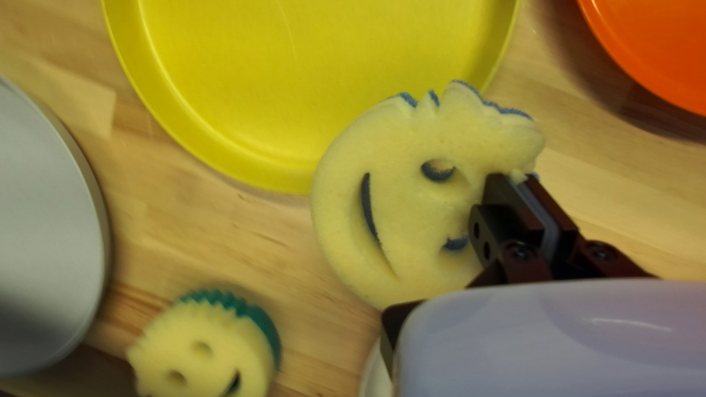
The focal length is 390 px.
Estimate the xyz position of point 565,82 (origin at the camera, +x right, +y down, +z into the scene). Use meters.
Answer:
(0.133, -0.076, 0.244)

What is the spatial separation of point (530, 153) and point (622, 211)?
161 millimetres

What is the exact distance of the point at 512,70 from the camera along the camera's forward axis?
24.6 cm

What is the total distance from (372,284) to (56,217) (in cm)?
27.2

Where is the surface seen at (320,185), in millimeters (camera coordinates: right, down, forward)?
(-14, -8, 165)

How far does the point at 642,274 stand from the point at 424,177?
79 mm

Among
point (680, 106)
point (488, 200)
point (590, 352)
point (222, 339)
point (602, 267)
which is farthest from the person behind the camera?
point (222, 339)

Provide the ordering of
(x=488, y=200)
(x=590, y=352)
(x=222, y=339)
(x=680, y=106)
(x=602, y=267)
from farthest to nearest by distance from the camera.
(x=222, y=339) > (x=680, y=106) > (x=488, y=200) > (x=602, y=267) > (x=590, y=352)

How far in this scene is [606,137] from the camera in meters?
0.248

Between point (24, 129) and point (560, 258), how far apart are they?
0.358 m

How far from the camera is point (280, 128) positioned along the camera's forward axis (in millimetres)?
266

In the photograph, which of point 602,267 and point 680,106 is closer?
point 602,267

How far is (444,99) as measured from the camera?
0.475 feet

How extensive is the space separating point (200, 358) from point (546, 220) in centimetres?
25.3

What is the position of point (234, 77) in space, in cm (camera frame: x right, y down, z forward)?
(-7.9, -8.5, 26.2)

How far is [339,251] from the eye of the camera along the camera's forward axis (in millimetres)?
173

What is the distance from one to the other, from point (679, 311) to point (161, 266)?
1.038 ft

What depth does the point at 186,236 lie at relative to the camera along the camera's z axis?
11.73 inches

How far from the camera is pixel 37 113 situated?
28.2 cm

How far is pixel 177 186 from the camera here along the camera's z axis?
29.0 centimetres

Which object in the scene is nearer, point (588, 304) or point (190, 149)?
point (588, 304)

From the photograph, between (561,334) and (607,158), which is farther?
(607,158)

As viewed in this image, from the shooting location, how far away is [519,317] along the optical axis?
0.236 ft
